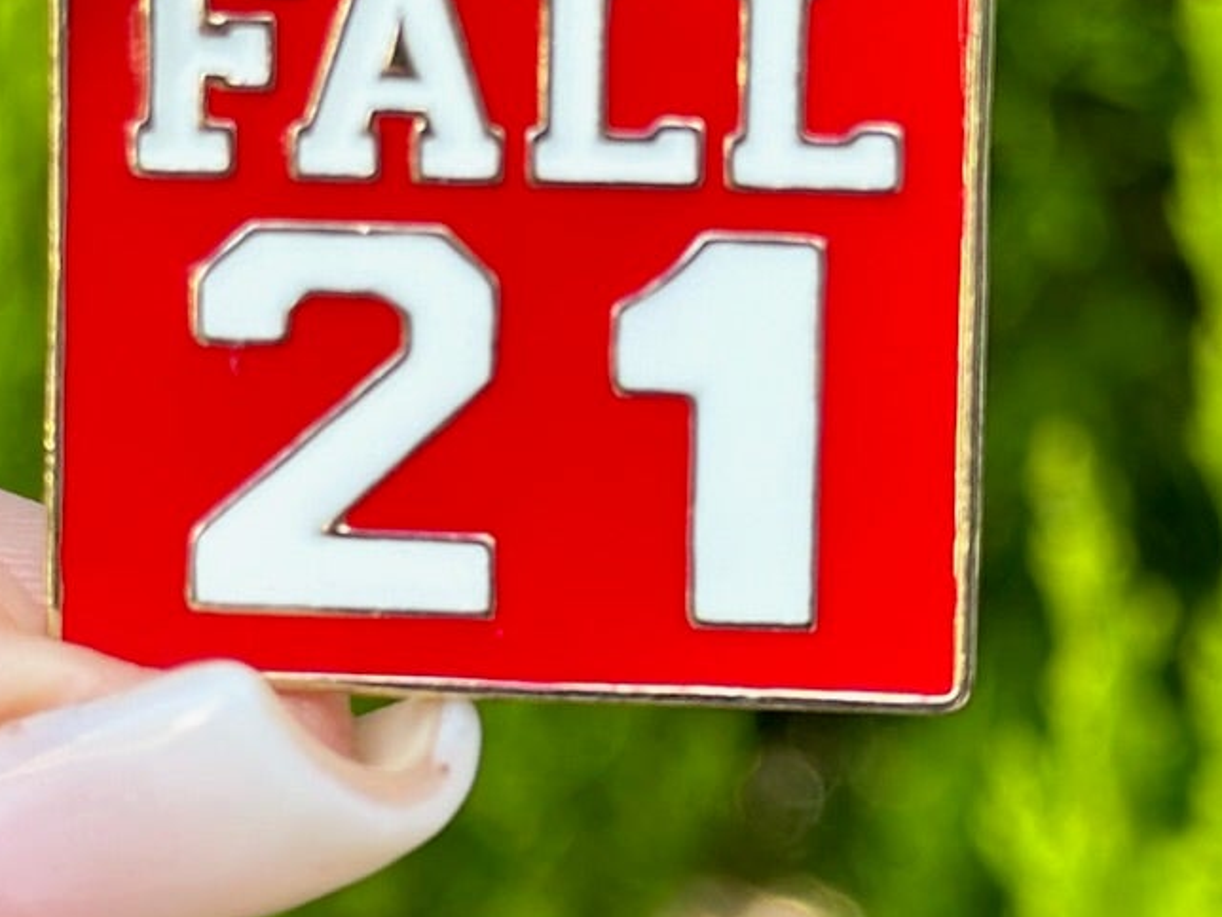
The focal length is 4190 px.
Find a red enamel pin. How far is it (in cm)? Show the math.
Pixel: (526, 280)
Edge pixels: (59, 242), (976, 319)
Size in pixels = √((976 - 59)² + (319 - 242)²) = 920 px
Physical size ≈ 2.9 cm
Depth = focal length × physical size / size in pixels = 4190 × 2.9 / 920 = 13.2 cm
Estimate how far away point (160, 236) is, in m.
0.13
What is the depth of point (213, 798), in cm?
12.7
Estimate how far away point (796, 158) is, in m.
0.13
